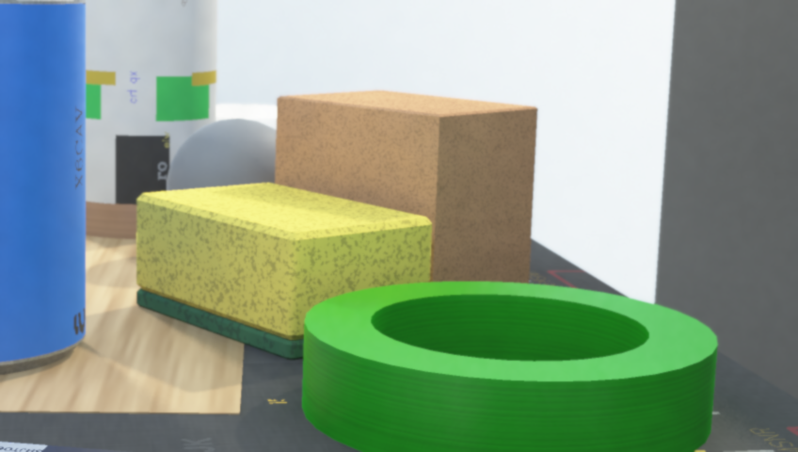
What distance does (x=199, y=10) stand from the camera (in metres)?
0.633

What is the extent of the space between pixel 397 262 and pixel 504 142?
0.246 feet

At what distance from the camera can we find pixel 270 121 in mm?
1608

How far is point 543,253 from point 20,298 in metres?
0.277

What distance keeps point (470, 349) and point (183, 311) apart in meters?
0.103

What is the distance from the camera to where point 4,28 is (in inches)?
15.86

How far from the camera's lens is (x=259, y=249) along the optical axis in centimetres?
45.5

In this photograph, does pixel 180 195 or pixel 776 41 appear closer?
pixel 180 195

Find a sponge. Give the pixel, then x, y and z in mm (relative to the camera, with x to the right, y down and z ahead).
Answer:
[268,257], at (-40, 10, 452)

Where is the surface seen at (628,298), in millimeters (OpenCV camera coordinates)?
(69, 22, 443)

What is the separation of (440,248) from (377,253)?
4.2cm

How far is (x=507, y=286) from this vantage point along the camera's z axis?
45.4 cm

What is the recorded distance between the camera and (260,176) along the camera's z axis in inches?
22.51

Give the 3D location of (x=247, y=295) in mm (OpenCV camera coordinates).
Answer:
(-47, 22, 462)

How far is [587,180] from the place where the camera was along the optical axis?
3467mm

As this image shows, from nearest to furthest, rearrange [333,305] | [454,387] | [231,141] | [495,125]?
[454,387]
[333,305]
[495,125]
[231,141]

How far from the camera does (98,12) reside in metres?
0.619

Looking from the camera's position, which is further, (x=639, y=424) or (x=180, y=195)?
(x=180, y=195)
